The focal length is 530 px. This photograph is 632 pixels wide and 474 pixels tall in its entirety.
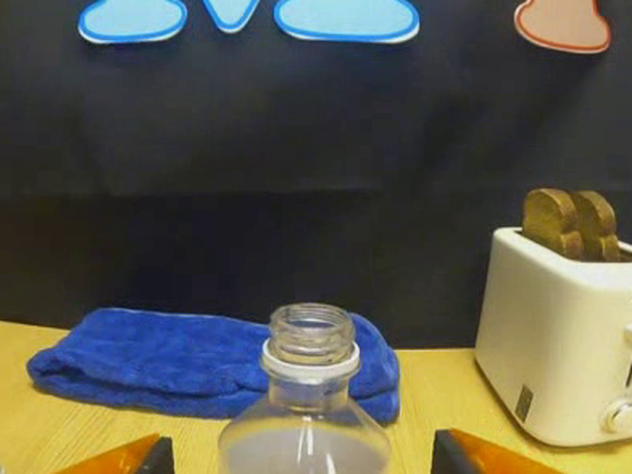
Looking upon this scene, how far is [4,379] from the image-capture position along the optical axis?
412 mm

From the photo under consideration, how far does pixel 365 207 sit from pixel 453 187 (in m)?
0.103

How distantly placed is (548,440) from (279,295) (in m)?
0.327

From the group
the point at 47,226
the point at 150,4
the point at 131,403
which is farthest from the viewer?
the point at 47,226

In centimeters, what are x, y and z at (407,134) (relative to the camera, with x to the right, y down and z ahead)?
(9.8, -12.3, 53.0)

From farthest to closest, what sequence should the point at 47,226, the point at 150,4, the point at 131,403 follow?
the point at 47,226 > the point at 150,4 > the point at 131,403

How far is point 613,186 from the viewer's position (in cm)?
57.0

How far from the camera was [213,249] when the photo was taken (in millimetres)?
539

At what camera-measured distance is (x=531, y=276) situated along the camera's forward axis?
1.288 feet

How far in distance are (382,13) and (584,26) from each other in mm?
272

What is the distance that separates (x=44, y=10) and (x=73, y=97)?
0.125 metres

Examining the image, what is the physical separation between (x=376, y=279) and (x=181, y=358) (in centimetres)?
23.4

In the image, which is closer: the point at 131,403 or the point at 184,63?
the point at 131,403

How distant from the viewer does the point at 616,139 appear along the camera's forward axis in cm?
56.0

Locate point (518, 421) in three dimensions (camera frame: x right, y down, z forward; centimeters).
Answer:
(17.9, 18.5, 40.1)

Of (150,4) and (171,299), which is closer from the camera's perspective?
(150,4)

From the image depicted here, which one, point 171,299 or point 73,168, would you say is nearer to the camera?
point 73,168

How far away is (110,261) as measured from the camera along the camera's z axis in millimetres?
535

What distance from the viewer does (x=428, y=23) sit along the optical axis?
50.9cm

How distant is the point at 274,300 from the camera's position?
1.832 ft

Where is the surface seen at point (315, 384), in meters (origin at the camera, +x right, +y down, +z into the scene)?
(0.000, 0.048, 0.143)

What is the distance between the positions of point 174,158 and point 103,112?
3.83 inches

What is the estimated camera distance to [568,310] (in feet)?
1.091
